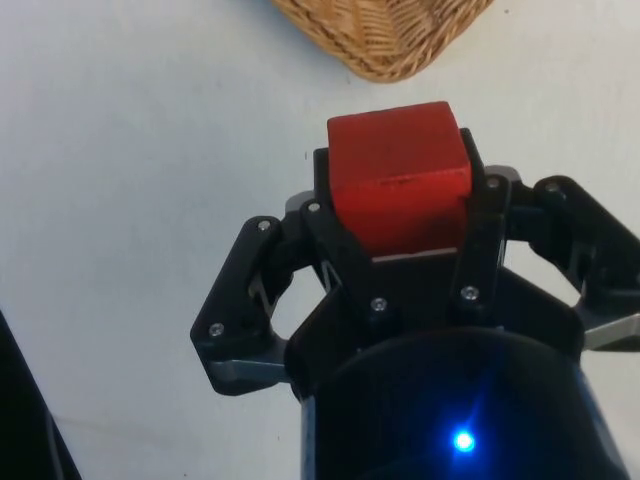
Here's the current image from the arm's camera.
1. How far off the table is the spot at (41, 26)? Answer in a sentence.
It's 0.0 cm up.
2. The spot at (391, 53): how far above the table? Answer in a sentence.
It's 5.0 cm up.
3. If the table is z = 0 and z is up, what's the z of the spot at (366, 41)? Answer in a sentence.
Its height is 4.7 cm.
